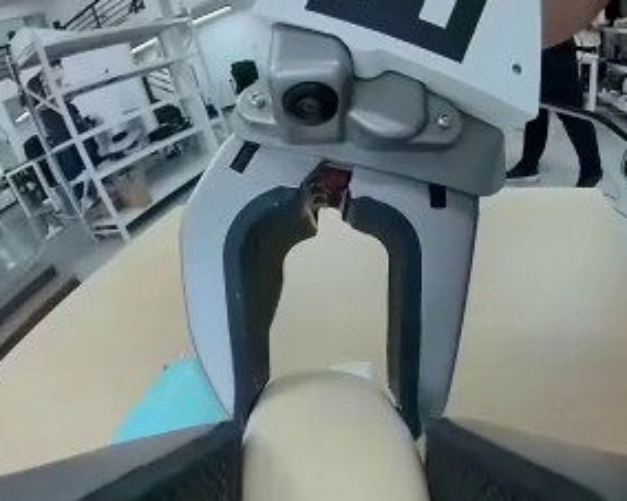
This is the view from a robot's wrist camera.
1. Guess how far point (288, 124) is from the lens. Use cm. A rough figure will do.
About 12 cm
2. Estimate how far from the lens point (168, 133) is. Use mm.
About 3800 mm
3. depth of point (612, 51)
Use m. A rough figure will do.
About 2.85 m
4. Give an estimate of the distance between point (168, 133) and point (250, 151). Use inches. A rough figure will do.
About 169 in
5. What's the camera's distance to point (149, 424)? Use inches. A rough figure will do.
About 10 in
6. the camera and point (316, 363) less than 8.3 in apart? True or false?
False
